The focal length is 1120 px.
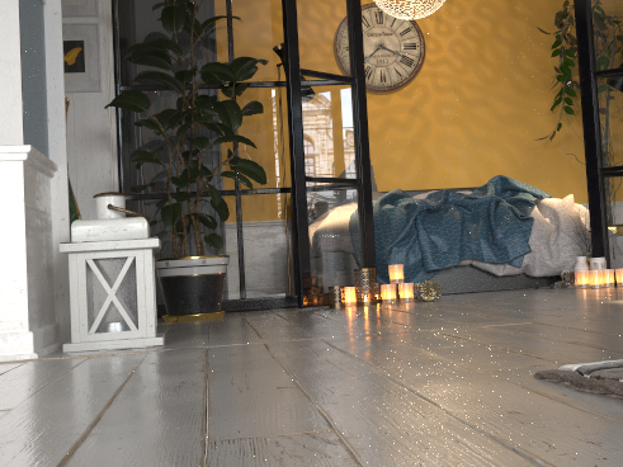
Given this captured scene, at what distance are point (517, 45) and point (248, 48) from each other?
354 centimetres

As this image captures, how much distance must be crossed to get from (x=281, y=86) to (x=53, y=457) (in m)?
4.90

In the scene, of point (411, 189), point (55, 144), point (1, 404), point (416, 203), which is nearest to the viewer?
point (1, 404)

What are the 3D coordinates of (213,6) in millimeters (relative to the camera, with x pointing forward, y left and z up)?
(6129, 526, 1228)

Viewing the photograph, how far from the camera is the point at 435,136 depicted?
351 inches

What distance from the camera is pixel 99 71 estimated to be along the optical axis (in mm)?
5899

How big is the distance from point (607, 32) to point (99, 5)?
278 centimetres

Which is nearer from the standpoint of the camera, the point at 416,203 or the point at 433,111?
the point at 416,203

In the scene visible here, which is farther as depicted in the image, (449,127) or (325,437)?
(449,127)

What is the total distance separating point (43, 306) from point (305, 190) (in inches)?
92.0

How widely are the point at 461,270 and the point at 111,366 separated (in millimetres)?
4141

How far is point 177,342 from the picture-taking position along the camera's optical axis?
11.8 feet

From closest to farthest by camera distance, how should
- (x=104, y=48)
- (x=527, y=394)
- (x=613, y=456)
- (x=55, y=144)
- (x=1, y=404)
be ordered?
(x=613, y=456), (x=527, y=394), (x=1, y=404), (x=55, y=144), (x=104, y=48)

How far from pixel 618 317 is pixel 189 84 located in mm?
3400

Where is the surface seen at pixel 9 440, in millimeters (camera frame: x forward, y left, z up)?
(1548, 392, -270)

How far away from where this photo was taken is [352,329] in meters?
3.64

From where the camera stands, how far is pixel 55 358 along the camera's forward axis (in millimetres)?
3199

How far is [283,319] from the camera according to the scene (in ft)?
15.9

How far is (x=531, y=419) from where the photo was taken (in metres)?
1.37

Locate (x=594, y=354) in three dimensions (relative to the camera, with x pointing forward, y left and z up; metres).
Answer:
(2.14, -0.55, -0.24)

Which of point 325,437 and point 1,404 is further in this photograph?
point 1,404

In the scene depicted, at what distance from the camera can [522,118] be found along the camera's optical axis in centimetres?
898

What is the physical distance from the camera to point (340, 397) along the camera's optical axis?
5.73 feet
